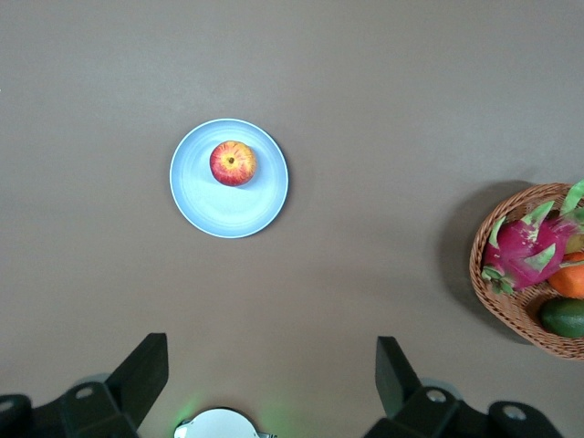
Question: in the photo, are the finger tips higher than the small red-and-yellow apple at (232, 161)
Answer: no

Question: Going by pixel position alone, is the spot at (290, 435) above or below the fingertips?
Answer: below

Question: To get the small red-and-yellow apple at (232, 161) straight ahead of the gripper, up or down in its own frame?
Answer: up

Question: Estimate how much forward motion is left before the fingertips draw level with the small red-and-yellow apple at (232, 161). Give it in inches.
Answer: 15.4

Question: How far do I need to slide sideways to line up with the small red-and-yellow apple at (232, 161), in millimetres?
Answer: left by 87

